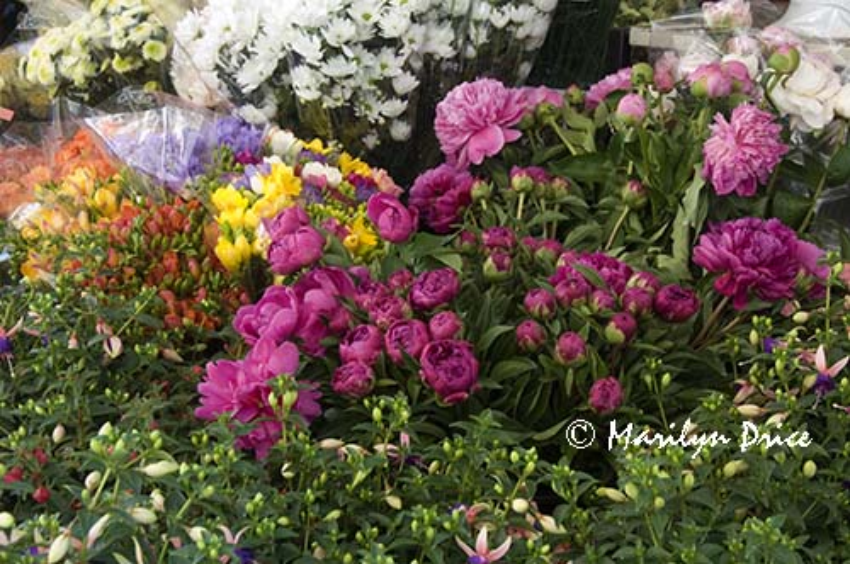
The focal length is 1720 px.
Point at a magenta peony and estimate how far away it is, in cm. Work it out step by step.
Location: (755, 259)
Endpoints: (694, 253), (827, 270)
Span in the image = sqrt((827 - 694)**2 + (270 - 253)**2) = 134 px
Actual span ~ 13.3 cm
Distance = focal length * actual span / span in the image = 1720 * 13.3 / 134 = 170.7 cm
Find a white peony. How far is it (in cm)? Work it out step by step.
Location: (808, 94)
Endpoints: (796, 124), (823, 62)
Span in the image = sqrt((823 - 796)**2 + (124 - 62)**2) = 68 px
Actual span ~ 7.7 cm
Distance = focal length * actual span / span in the image = 1720 * 7.7 / 68 = 194.8 cm
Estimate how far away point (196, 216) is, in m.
1.928
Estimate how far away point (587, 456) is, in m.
1.670
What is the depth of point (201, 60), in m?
2.143
